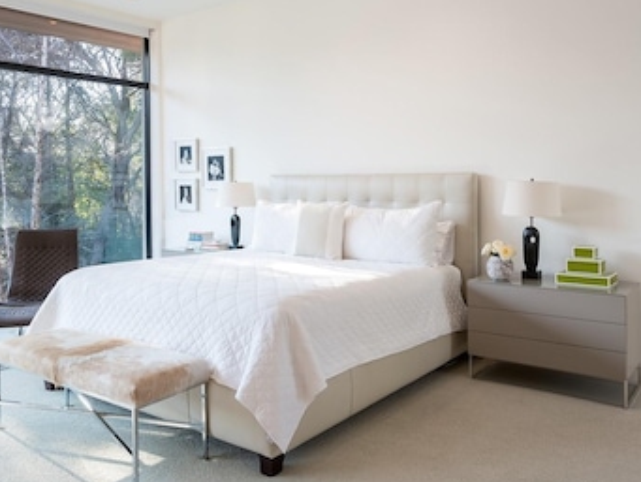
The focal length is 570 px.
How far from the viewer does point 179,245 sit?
640cm

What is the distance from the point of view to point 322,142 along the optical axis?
503 cm

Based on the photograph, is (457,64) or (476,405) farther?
(457,64)

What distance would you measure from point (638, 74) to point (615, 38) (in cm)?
28

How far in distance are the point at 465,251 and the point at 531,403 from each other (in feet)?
3.82

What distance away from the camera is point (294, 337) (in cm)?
263

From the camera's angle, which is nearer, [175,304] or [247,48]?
[175,304]

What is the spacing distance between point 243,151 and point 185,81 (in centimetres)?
117

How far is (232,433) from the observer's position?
2.72 meters

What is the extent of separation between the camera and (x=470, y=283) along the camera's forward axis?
3.73m

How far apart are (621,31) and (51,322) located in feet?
13.1

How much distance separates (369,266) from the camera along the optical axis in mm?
3859

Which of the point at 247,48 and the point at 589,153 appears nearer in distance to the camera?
the point at 589,153

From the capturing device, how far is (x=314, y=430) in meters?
2.78

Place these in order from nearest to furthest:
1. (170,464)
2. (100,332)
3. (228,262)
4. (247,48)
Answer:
(170,464), (100,332), (228,262), (247,48)

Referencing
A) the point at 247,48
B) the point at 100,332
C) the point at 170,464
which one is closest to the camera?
the point at 170,464

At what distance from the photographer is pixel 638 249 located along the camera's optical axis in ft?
11.7

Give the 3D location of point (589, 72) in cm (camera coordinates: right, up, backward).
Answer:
(177, 111, -363)

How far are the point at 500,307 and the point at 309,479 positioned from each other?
167cm

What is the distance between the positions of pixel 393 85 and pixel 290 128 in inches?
45.8

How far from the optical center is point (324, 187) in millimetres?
4874

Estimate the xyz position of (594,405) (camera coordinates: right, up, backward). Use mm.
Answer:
(1557, -920, -3290)

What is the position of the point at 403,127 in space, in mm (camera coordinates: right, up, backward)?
(666, 920, -4508)
